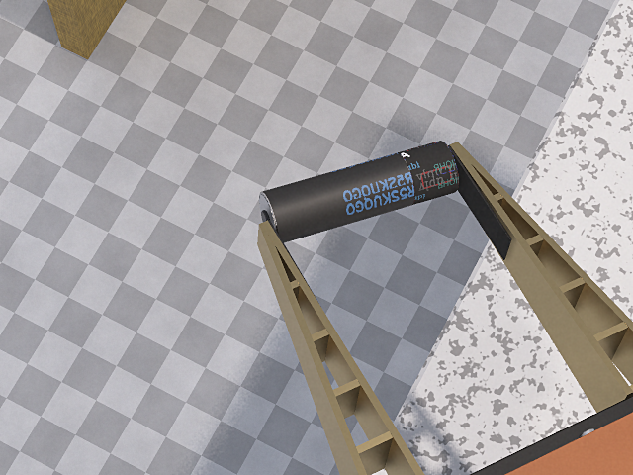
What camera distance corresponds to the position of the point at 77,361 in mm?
1558

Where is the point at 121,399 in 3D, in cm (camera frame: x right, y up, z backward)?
(-18.4, -15.2, -154.5)

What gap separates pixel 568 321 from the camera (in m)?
0.519

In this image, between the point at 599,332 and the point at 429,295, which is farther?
the point at 429,295

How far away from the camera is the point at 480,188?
0.542m

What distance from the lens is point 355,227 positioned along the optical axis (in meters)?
1.607

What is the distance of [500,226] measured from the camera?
0.536 metres

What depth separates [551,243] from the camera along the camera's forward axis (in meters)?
0.530

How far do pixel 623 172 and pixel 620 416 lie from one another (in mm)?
211

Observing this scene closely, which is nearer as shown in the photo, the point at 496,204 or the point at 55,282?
the point at 496,204

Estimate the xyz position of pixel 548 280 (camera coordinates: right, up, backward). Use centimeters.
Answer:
(7.4, -1.4, -52.2)

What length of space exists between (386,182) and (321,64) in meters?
1.140

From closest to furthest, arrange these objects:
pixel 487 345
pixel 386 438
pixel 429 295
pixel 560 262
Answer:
pixel 386 438 → pixel 560 262 → pixel 487 345 → pixel 429 295

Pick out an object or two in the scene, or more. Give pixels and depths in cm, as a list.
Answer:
- battery (360, 191): 53.7 cm

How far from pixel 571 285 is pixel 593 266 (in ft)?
0.517

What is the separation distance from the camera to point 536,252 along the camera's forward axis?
1.764 ft

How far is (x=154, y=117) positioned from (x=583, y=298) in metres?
1.154

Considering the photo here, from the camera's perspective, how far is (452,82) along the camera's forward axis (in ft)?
5.454
